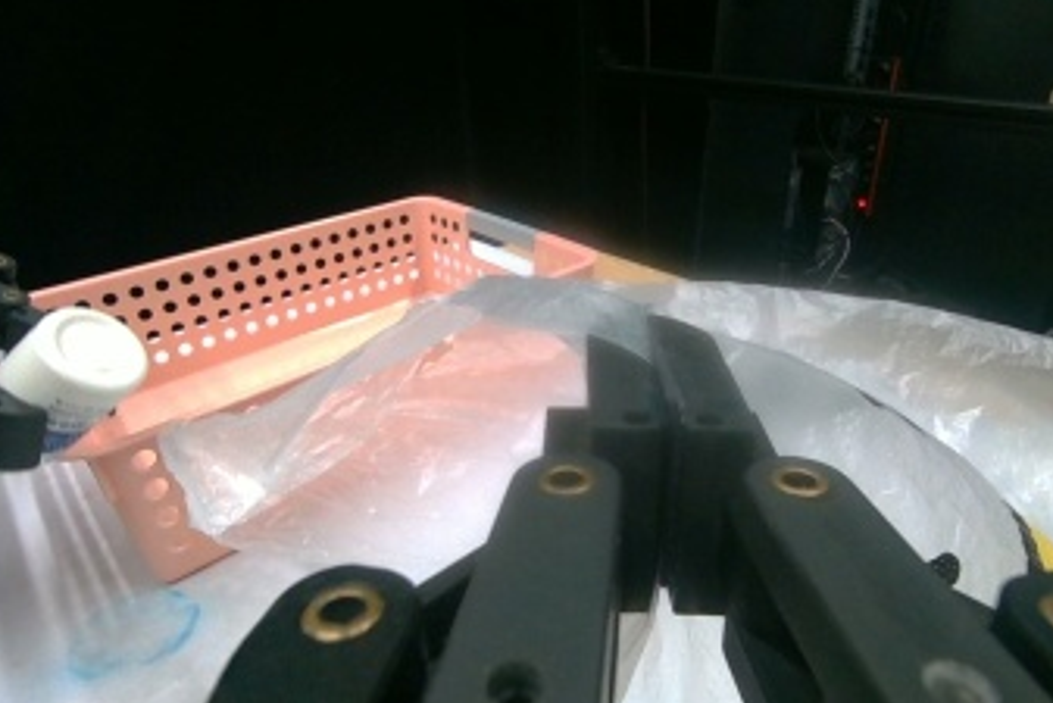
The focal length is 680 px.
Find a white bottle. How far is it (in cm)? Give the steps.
Pixel: (73, 370)
Endpoints: (34, 329), (104, 413)
Size in pixels = √((104 - 34)² + (413 - 329)²) = 109 px
Actual size ≈ 3.0 cm
Distance from the camera = focal length × actual size / size in pixels = 680 × 3.0 / 109 = 18.7 cm
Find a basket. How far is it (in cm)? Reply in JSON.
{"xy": [251, 310], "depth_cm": 48.2}
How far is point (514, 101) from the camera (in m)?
1.414
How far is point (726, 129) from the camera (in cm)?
143.3
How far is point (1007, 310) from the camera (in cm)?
161.4
